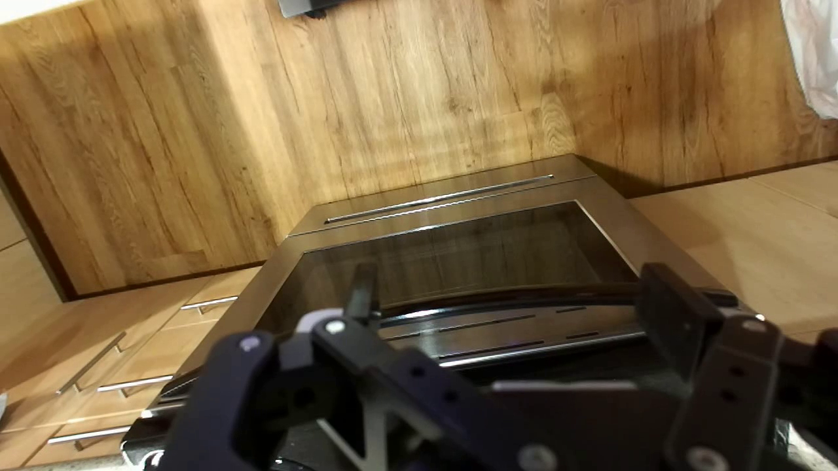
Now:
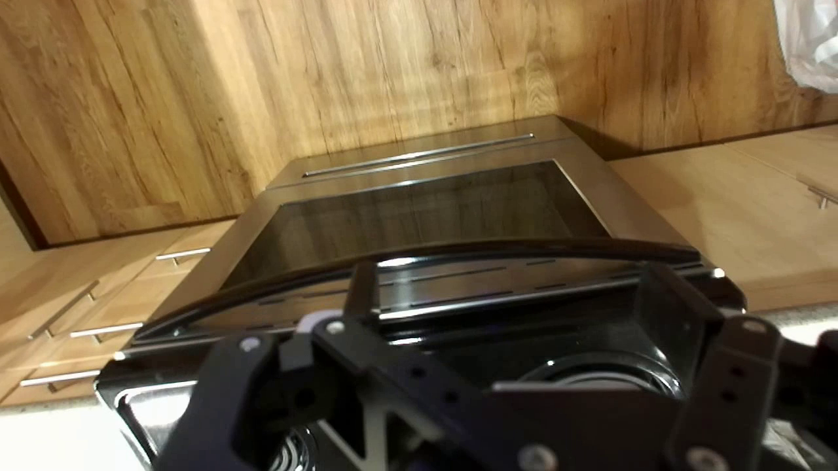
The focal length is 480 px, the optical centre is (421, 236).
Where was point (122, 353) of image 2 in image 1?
[149, 411]
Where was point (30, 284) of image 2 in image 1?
[59, 335]
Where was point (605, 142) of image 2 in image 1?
[626, 180]
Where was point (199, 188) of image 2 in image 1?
[223, 235]
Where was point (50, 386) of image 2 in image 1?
[76, 443]
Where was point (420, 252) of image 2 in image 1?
[445, 301]
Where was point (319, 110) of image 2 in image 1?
[339, 157]
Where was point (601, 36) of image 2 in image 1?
[615, 77]
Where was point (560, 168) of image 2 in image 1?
[582, 209]
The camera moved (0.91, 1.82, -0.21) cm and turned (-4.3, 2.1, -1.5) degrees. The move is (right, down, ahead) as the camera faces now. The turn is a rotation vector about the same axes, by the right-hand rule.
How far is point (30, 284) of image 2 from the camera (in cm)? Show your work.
In image 1: (59, 335)
Lens distortion: small
Corrected for the turn = (59, 335) rotated by (4.3, -2.1, 1.5) degrees = (33, 290)
Shift in y = 290 − 284 = 6 px, too small to triangulate
Estimated depth ≈ 124.1 cm
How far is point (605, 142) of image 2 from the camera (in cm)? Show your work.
In image 1: (626, 180)
Lens distortion: small
Corrected for the turn = (626, 180) rotated by (4.3, -2.1, 1.5) degrees = (610, 149)
Shift in y = 149 − 142 = 7 px, too small to triangulate
Estimated depth ≈ 132.9 cm
